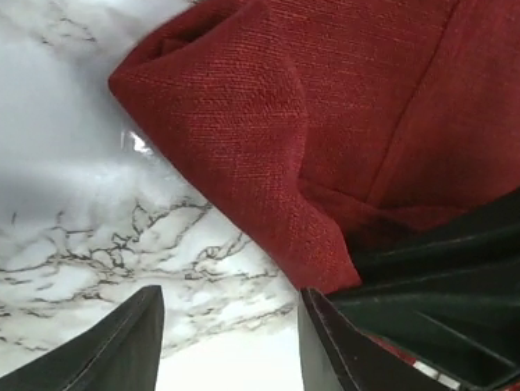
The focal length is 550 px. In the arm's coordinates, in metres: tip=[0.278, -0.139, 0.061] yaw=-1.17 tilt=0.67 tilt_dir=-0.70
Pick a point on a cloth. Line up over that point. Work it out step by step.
Cloth: pixel (410, 63)
Where the gripper would land: (151, 221)
Offset right in the picture ≈ 0.112 m
Offset up in the picture ≈ 0.035 m
Picture right, in the arm's axes = (cos(yaw), sin(yaw)) = (cos(-1.17), sin(-1.17)) = (0.390, -0.921)
Picture up, in the arm's axes = (-sin(yaw), cos(yaw)) = (0.921, 0.390)
Move = offset right × picture right + offset up × picture up = 0.112 × (0.390, -0.921) + 0.035 × (0.921, 0.390) = (0.076, -0.090) m
Goal = tip + move = (0.278, -0.139) + (0.076, -0.090) = (0.354, -0.229) m
Length of the move = √(0.076² + (-0.090)²) = 0.118 m
Lined up already (within 0.02 m)? 0.118 ≥ 0.02, so no
